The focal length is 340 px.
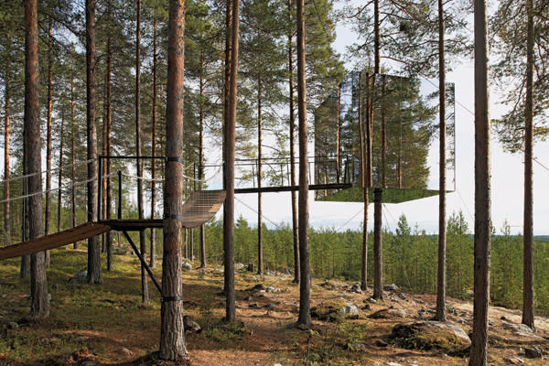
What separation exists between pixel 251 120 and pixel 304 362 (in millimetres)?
12536

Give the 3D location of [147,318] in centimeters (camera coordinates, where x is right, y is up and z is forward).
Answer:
(-345, -370, 916)

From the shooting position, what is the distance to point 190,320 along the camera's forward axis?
821cm

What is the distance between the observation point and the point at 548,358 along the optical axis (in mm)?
7863

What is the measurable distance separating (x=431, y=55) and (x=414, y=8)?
180 cm

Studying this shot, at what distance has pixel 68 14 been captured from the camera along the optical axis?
33.3ft

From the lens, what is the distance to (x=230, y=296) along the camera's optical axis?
8867 millimetres

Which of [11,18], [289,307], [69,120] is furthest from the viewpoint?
[69,120]

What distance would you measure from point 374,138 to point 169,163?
28.7 feet

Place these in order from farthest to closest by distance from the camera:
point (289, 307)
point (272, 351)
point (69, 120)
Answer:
point (69, 120)
point (289, 307)
point (272, 351)

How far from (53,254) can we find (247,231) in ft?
116

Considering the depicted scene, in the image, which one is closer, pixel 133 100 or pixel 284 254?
pixel 133 100

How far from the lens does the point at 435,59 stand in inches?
437

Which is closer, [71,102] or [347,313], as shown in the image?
[347,313]

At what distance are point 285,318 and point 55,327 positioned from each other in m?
5.93

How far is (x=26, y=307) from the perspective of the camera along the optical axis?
28.2 ft

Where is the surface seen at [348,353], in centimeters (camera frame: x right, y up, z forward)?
(152, -352, 695)

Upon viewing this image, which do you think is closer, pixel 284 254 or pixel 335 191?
pixel 335 191

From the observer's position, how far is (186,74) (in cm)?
1453

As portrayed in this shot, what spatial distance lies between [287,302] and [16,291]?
8.63 metres

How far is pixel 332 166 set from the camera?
37.3 ft

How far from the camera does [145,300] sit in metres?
10.6

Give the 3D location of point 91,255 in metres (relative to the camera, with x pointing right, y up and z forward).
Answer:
(-6.36, -2.52, 11.67)
